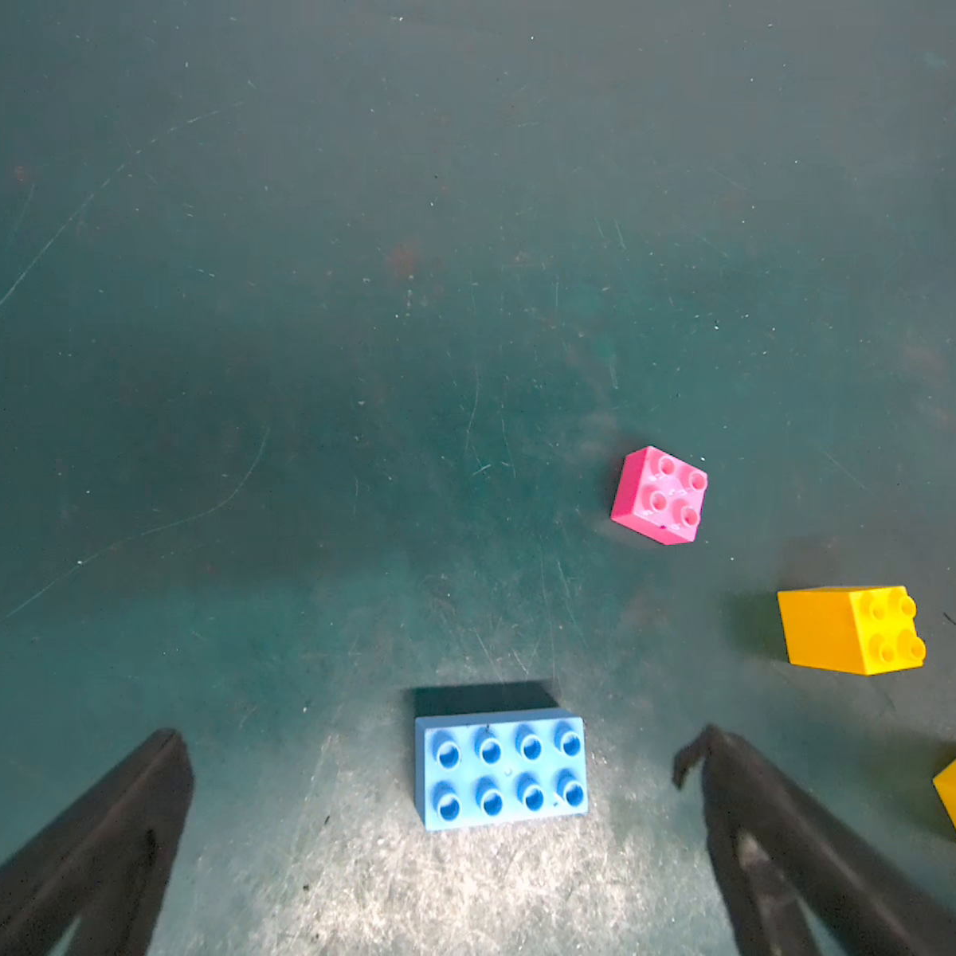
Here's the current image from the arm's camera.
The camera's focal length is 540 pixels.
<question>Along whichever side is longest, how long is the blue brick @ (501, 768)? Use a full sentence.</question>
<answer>In real life, the blue brick @ (501, 768) is about 64 mm long.</answer>
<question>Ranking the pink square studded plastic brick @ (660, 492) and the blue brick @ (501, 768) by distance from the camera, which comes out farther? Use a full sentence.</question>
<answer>Measured from the camera, the farther of the pink square studded plastic brick @ (660, 492) and the blue brick @ (501, 768) is the pink square studded plastic brick.</answer>
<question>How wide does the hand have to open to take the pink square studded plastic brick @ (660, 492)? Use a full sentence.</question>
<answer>To grasp the pink square studded plastic brick @ (660, 492), the gripper must open about 35 mm.</answer>
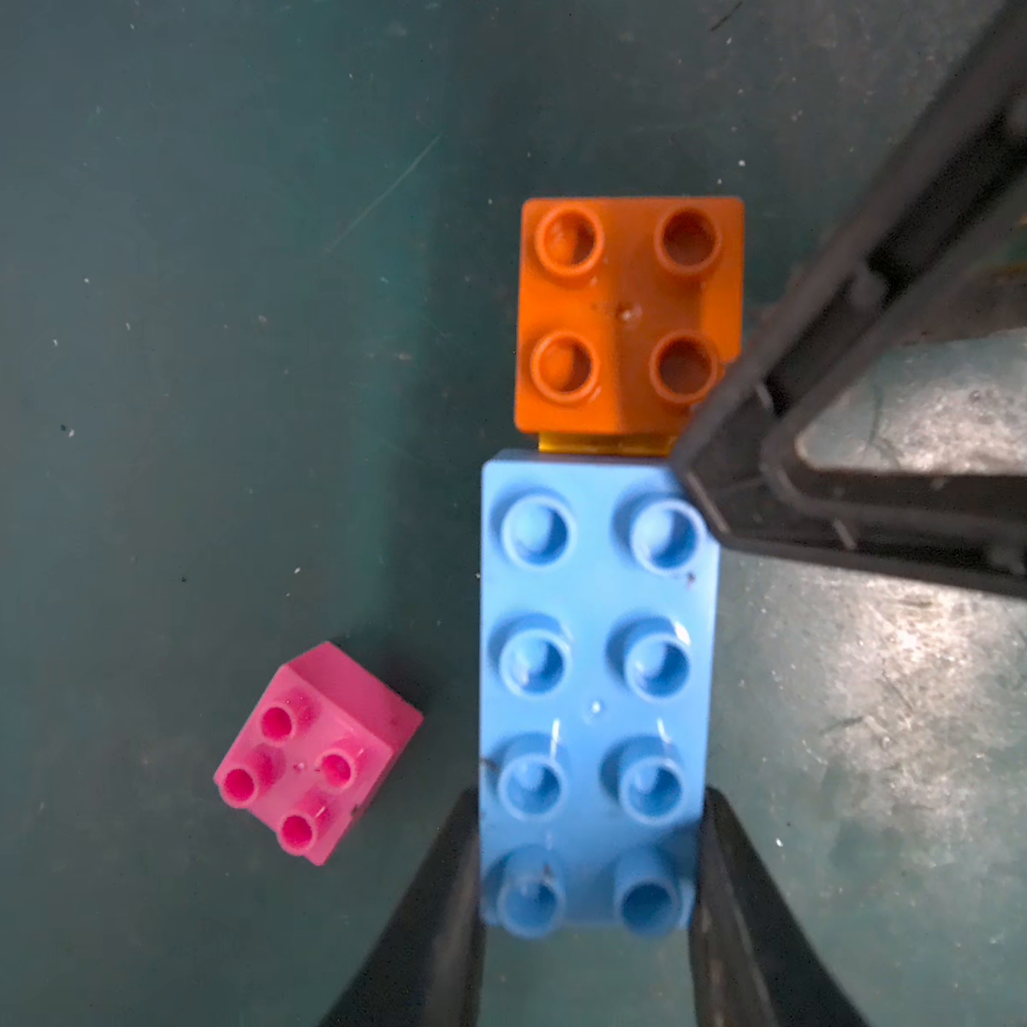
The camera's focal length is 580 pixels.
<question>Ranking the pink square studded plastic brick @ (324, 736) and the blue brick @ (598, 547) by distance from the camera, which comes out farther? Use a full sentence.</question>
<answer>Measured from the camera, the farther of the pink square studded plastic brick @ (324, 736) and the blue brick @ (598, 547) is the pink square studded plastic brick.</answer>
